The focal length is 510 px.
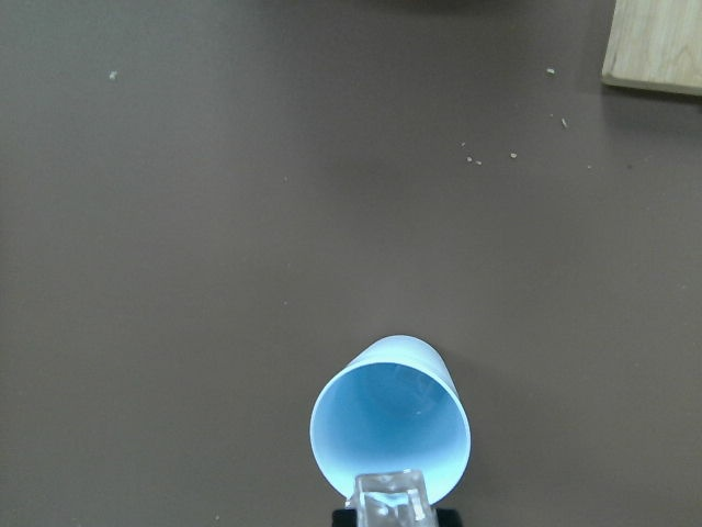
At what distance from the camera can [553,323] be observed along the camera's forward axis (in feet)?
0.993

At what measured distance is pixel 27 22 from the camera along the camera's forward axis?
34.0 cm

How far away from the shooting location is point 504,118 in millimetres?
293

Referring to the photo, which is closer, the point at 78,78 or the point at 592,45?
the point at 592,45

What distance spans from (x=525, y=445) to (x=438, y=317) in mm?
96

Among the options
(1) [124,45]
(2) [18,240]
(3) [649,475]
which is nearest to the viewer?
(3) [649,475]

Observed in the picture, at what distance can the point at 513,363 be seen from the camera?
31.0 cm

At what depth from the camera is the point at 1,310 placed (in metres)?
0.373

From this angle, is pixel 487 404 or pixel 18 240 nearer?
pixel 487 404

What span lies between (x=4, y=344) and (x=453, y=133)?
0.355 meters

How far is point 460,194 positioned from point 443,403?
0.127m

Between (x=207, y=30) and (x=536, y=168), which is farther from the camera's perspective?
(x=207, y=30)

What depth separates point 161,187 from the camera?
338 millimetres

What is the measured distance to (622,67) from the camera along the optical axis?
266 millimetres

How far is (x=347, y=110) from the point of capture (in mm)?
309

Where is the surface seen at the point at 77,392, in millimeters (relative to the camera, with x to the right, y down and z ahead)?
(-201, 95, 370)

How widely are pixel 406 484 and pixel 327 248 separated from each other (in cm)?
18.7

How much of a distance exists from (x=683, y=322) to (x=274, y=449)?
26.6 centimetres

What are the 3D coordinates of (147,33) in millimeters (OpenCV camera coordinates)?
(-132, -147, 326)

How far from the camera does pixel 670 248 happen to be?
11.26 inches

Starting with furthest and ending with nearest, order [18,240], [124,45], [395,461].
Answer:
1. [18,240]
2. [124,45]
3. [395,461]

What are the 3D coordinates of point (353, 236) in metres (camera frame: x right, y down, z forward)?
(0.001, -0.016, 0.318)

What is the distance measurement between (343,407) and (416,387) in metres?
0.055
